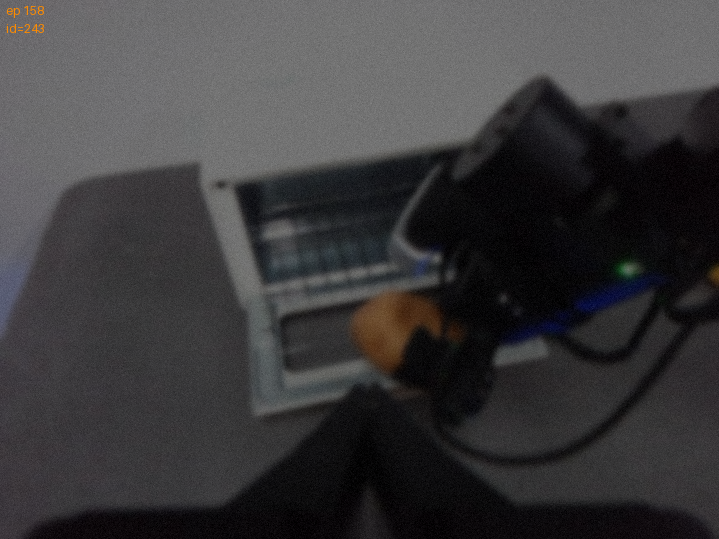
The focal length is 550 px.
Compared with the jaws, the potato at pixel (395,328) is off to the right.
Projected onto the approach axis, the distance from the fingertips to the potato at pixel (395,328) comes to 9.1 in.
